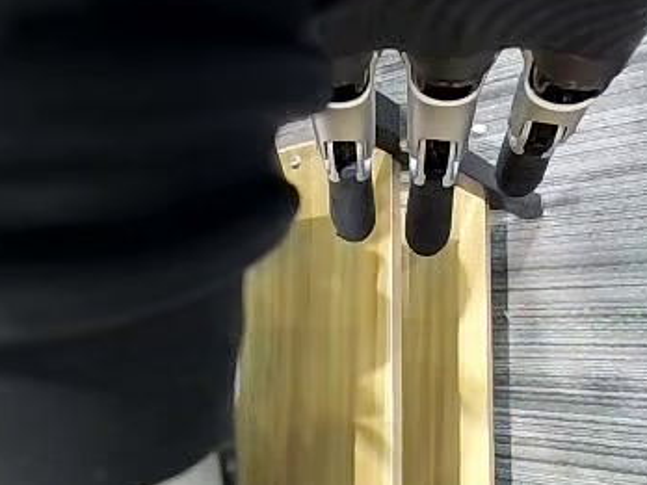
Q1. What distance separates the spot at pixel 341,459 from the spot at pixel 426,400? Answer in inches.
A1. 6.0 inches

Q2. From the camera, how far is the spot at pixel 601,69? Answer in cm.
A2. 9.8 centimeters

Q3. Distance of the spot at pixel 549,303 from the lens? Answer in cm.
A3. 56.1 centimeters

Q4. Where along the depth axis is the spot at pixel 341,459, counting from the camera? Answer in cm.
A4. 37.6 centimeters

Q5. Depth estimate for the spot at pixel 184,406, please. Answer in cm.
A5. 5.6 centimeters

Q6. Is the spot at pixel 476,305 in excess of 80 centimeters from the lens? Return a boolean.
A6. false

